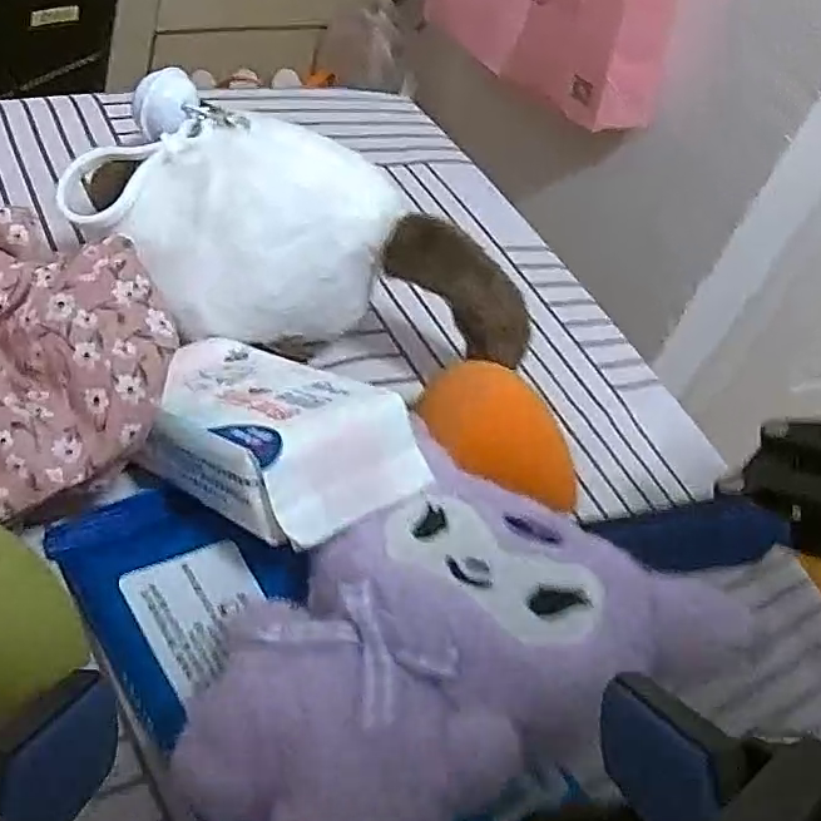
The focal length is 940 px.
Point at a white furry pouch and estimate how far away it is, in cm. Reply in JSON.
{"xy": [266, 235], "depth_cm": 23.7}
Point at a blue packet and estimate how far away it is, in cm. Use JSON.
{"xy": [166, 596], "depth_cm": 20.5}
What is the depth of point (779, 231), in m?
0.844
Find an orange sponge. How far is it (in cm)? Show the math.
Location: (495, 433)
Edge pixels: (423, 391), (572, 457)
Size in pixels = √((572 - 423)² + (457 - 391)²) = 163 px
Physical size ≈ 4.6 cm
Distance = focal length × physical size / size in pixels = 940 × 4.6 / 163 = 26.5 cm
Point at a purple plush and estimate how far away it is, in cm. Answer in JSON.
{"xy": [440, 672], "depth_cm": 16.6}
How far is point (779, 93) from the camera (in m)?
0.740
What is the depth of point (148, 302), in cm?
19.8
